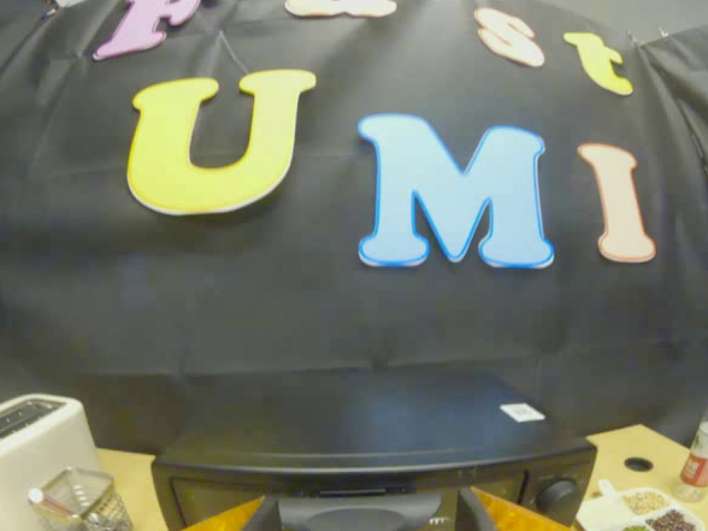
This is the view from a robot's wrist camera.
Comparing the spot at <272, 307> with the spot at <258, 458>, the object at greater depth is the spot at <272, 307>.
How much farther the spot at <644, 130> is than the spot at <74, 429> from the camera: 43.7 centimeters.
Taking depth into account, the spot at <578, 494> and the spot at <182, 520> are 33.3 centimeters apart.
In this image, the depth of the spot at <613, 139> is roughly 75.9 centimeters.
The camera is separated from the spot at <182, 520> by 22.0 centimeters.
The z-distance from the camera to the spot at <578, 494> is 22.5 centimeters.
